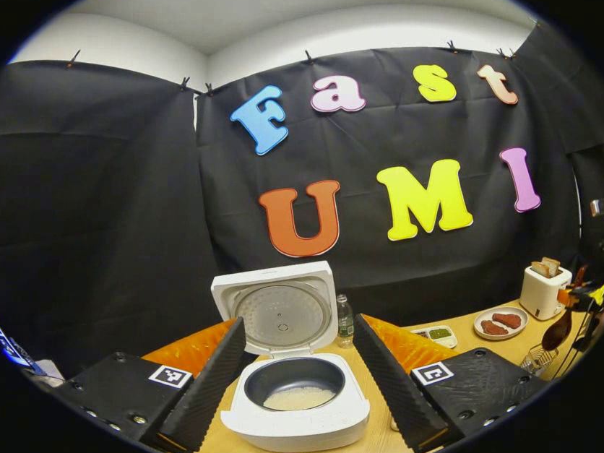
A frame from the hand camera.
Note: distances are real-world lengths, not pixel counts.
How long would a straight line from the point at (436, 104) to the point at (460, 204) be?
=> about 461 mm
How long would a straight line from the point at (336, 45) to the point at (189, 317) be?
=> about 1611 mm
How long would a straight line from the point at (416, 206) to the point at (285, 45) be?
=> about 1280 mm
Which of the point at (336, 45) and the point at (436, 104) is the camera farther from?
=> the point at (336, 45)
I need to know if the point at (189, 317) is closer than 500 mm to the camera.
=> no
